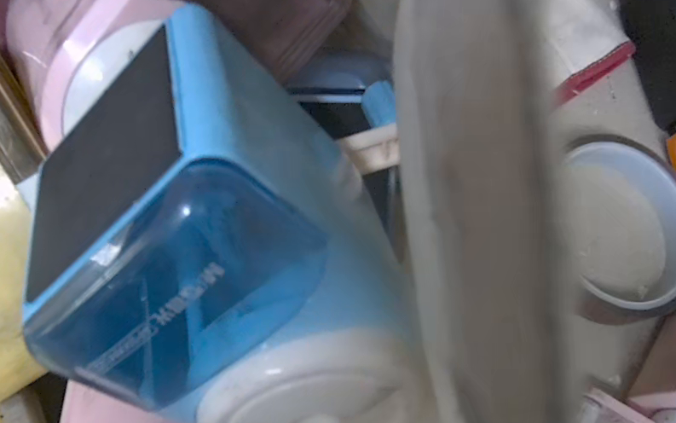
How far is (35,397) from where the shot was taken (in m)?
0.150

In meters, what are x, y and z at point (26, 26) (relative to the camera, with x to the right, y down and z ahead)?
(-0.083, -0.046, 0.147)

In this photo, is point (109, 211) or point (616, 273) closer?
point (109, 211)

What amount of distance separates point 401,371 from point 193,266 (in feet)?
0.152

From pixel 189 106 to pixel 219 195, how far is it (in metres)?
0.016

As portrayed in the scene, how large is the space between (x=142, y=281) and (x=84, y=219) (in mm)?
17

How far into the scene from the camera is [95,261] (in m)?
0.090

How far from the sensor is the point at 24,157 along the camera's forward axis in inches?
5.18

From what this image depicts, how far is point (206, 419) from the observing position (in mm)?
105

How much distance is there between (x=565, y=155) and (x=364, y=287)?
0.804 feet

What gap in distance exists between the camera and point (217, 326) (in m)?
0.098

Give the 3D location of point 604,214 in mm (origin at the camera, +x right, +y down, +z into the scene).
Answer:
(134, 5, 340)

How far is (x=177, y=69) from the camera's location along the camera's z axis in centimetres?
10.3

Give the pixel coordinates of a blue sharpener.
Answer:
(180,256)

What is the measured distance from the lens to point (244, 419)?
10.6 cm

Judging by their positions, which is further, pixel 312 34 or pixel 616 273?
pixel 616 273

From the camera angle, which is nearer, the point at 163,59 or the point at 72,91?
the point at 163,59

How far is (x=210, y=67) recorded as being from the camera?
4.00 inches
